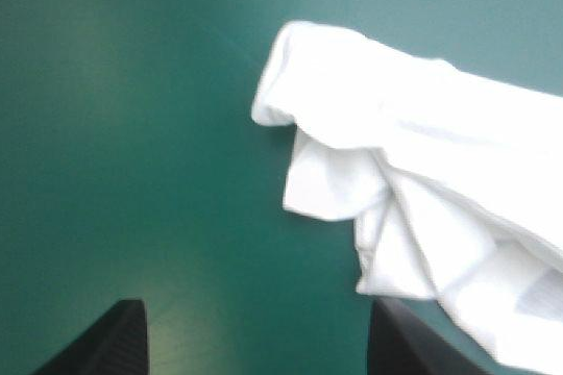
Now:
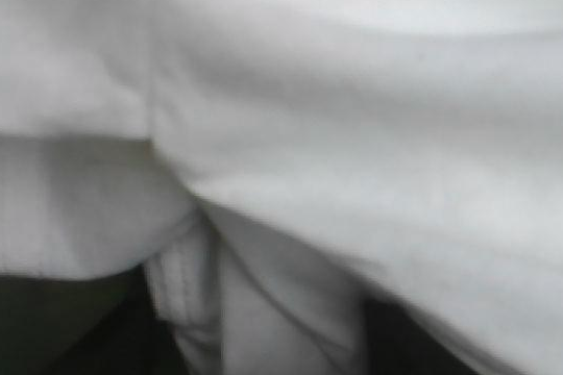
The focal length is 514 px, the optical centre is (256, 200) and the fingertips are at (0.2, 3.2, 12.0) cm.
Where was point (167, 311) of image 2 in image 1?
[360, 241]
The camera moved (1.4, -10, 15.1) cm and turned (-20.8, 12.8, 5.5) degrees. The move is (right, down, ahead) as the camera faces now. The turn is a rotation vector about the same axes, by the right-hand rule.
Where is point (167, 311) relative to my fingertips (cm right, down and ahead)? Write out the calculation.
Match in image 1: (360, 241)
Lens distortion: small
Corrected for the turn = (360, 241) rotated by (20.8, -12.8, -5.5) degrees = (239, 46)
Disparity in y = 46 − 311 = -265 px
Pixels from centre = 46 − 200 = -154 px
Depth = (focal length × move down − pixels from centre × move ahead) / disparity = (514 × (-10) − (-154) × 15.1) / (-265) = (-5140 − (-2325.4)) / (-265) = -2814.6 / (-265) = 10.6 cm
Right of the camera = (x − centre x) × depth / focal length = (167 − 256) × 10.6 / 514 = -1.8 cm
Down from the camera = (y − centre y) × depth / focal length = (311 − 200) × 10.6 / 514 = 2.3 cm
Offset = (right, down, depth) − fingertips = (-1.8, 2.3, 10.6) − (0.2, 3.2, 12.0) = (-2.0, -0.9, -1.4) cm
Would the fingertips close on that exact spot? maybe
